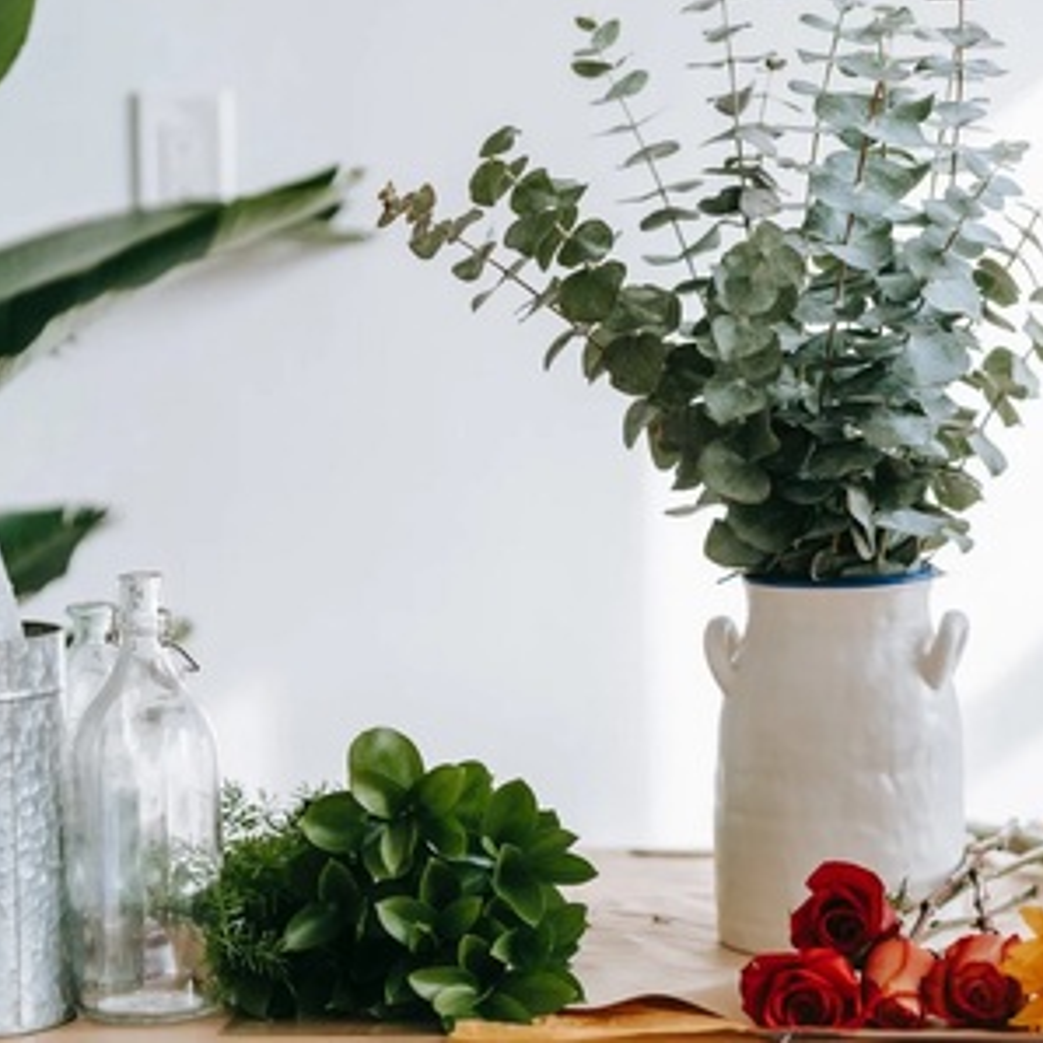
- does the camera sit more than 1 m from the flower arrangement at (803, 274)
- yes
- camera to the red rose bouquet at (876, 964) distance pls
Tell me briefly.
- About 2.10 m.
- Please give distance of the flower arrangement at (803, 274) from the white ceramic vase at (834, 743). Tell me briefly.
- Approximately 0.29 m.
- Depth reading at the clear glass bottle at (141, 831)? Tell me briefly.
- Approximately 2.12 m.
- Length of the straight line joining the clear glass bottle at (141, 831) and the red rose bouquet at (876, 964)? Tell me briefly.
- That's roughly 0.43 m.
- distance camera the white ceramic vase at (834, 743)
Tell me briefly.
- 2.25 m.
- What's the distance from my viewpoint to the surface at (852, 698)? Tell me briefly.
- Somewhere near 2.25 m.
